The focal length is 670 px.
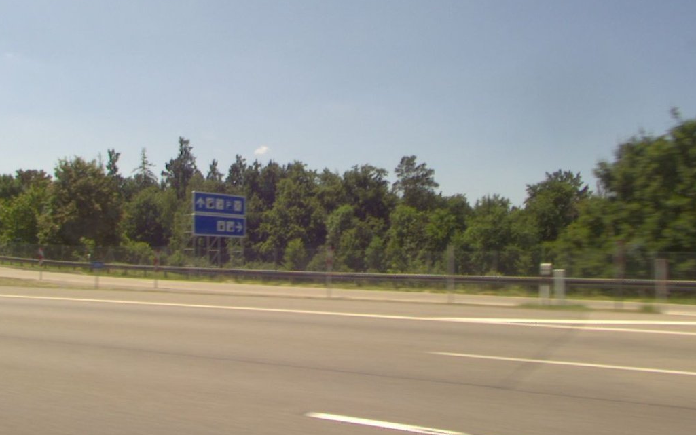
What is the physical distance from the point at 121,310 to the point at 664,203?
2078 cm

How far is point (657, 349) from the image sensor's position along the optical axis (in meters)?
10.2

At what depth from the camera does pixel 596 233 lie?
28.6 meters

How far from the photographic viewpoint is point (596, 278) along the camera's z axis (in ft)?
88.8

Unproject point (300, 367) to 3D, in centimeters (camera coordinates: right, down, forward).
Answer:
(-59, 176, 804)

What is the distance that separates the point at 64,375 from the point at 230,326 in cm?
491

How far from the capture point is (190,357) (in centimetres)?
859

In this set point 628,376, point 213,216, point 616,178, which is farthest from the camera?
point 213,216

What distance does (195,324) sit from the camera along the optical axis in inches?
480

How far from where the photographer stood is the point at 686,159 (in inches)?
1046

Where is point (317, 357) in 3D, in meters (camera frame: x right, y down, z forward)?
(-0.43, 1.79, 8.79)

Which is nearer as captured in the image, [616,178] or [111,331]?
[111,331]

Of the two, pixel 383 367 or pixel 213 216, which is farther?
pixel 213 216

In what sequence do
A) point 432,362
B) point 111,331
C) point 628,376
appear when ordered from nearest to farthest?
1. point 628,376
2. point 432,362
3. point 111,331

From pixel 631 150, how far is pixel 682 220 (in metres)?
4.46

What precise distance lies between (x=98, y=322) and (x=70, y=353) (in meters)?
3.69

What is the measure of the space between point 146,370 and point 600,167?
25.5 metres

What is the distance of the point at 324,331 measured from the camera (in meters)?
11.4

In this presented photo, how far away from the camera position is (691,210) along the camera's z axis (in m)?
27.8

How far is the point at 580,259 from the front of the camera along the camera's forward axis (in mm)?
28447

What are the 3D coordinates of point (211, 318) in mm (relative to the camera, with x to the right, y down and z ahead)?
(-2781, 1968, 13185)

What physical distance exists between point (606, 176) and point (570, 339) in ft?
64.4

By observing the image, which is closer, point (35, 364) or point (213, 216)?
point (35, 364)
